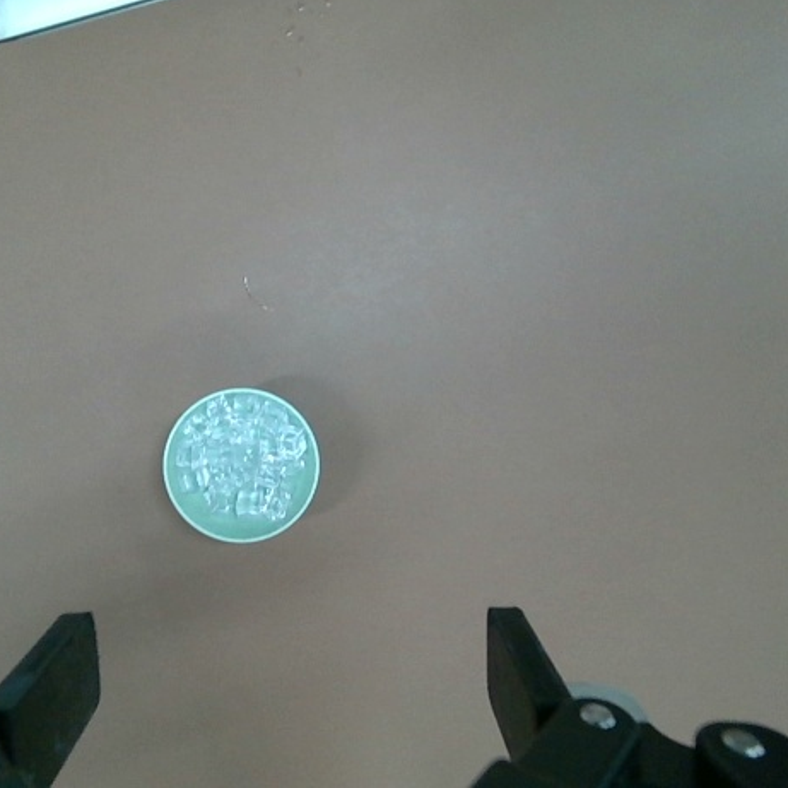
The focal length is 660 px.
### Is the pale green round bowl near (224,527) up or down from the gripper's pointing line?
Go down.

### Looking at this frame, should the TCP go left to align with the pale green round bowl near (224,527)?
Yes

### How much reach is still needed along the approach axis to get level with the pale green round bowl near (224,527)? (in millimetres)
I'd say 412 millimetres.

